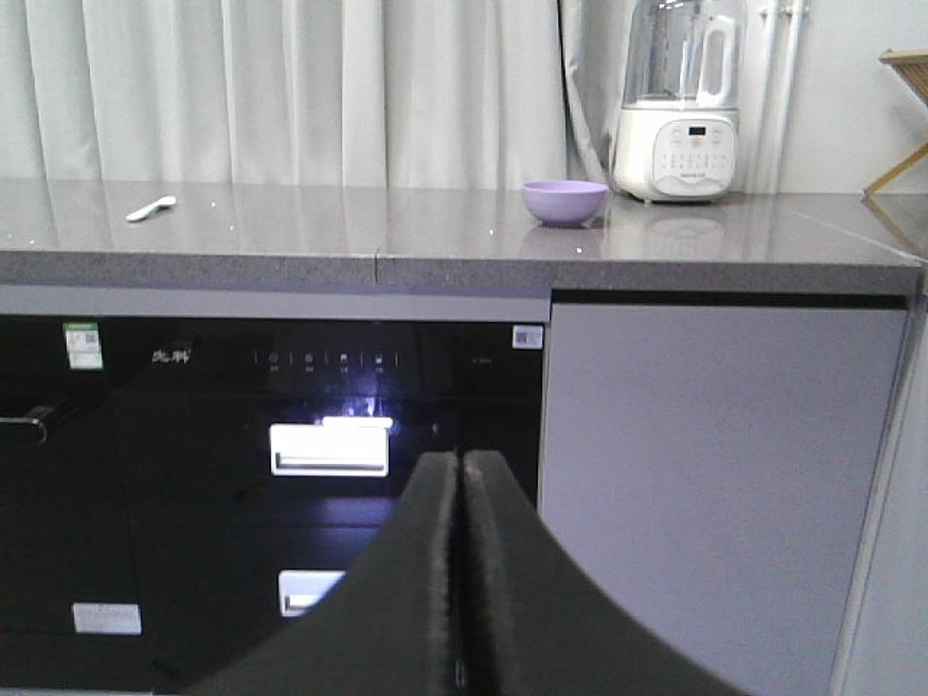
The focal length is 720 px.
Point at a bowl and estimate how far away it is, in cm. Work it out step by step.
Location: (558, 202)
Endpoints: (525, 203), (601, 203)
Span in the image = 601 - 525 = 76 px
Physical span ≈ 11.3 cm
Depth = focal length · physical span / span in the image = 720 · 11.3 / 76 = 107.1 cm
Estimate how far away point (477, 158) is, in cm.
150.2
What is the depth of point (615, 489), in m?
1.027
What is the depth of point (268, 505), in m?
1.039
